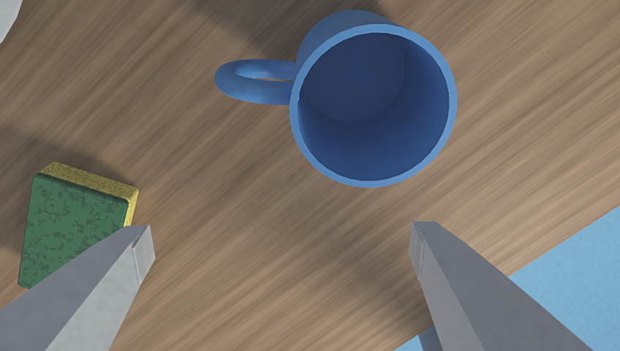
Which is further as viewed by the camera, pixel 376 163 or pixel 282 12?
pixel 282 12

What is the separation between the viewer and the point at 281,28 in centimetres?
25.1

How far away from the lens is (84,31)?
0.251 metres

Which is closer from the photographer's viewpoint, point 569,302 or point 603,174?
point 603,174

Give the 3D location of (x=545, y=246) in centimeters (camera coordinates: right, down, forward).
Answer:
(16.3, 4.9, 30.9)

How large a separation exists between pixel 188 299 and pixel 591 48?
1.004 ft

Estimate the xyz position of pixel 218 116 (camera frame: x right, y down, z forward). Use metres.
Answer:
(-0.056, -0.036, 0.271)

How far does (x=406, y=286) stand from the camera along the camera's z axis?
12.68 inches

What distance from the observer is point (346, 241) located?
30.7 centimetres

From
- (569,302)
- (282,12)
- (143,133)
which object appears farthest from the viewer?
(569,302)

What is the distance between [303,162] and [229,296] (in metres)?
0.118

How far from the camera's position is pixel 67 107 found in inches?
10.58

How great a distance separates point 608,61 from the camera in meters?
0.259

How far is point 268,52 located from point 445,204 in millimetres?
150

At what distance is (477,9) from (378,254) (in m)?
0.166

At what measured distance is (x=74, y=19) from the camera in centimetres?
24.9

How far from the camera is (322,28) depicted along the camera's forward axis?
0.209m
